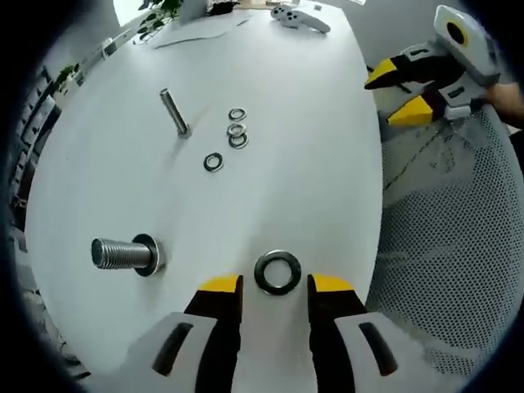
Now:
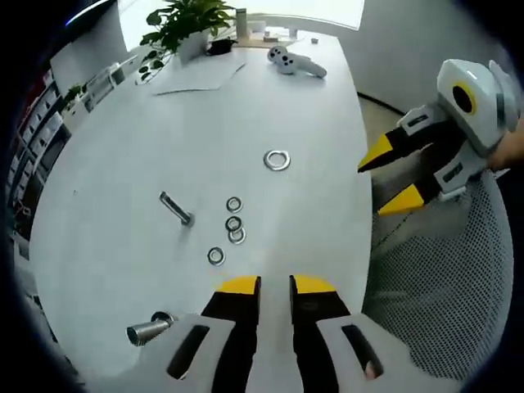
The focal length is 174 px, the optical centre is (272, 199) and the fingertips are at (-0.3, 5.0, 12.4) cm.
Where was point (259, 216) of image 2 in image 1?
[262, 134]
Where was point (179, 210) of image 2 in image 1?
[178, 116]
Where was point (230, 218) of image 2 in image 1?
[232, 124]
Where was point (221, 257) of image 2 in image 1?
[219, 162]
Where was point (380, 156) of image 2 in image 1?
[385, 74]
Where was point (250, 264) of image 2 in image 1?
[252, 180]
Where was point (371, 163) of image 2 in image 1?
[377, 81]
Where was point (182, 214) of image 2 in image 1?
[180, 122]
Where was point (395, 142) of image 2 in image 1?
[399, 66]
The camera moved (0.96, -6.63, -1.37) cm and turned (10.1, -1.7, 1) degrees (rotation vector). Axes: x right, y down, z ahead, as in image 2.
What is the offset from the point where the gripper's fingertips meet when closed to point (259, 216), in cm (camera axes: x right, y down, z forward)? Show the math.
Same point in image 1: (262, 134)
Lens distortion: too large to triangulate
Depth ≈ 19.3 cm
Right of the camera = (x − centre x) × depth / focal length = (259 − 272) × 19.3 / 174 = -1.4 cm
Down from the camera = (y − centre y) × depth / focal length = (216 − 199) × 19.3 / 174 = 1.9 cm
From the fingertips = (right, down, depth) − fingertips = (-1.4, 1.9, 19.3) − (-0.3, 5.0, 12.4) = (-1.1, -3.1, 6.9) cm
If I closed now, would that point be between the fingertips? no
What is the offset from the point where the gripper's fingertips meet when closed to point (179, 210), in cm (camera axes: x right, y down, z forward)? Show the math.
Same point in image 1: (178, 116)
Lens distortion: too large to triangulate
Depth ≈ 16.1 cm
Right of the camera ≈ -9.5 cm
Down from the camera ≈ 1.2 cm
From the fingertips = (right, down, depth) − fingertips = (-9.5, 1.2, 16.1) − (-0.3, 5.0, 12.4) = (-9.2, -3.8, 3.7) cm
If I closed now, would that point be between the fingertips? no
